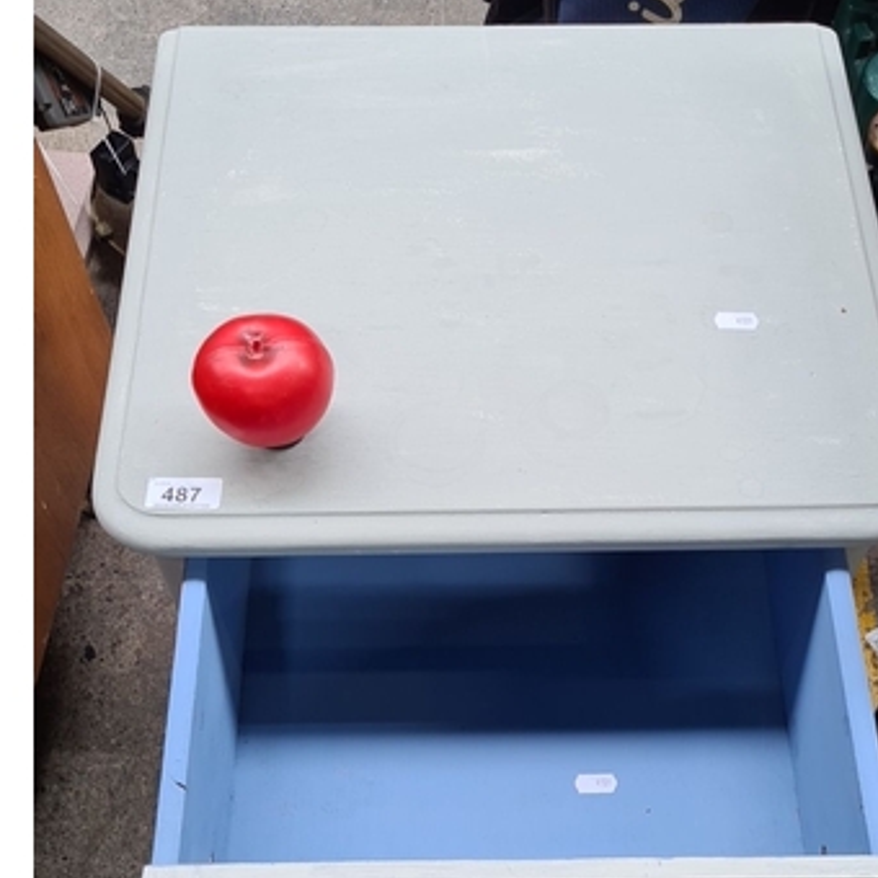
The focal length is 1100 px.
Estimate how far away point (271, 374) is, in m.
0.675
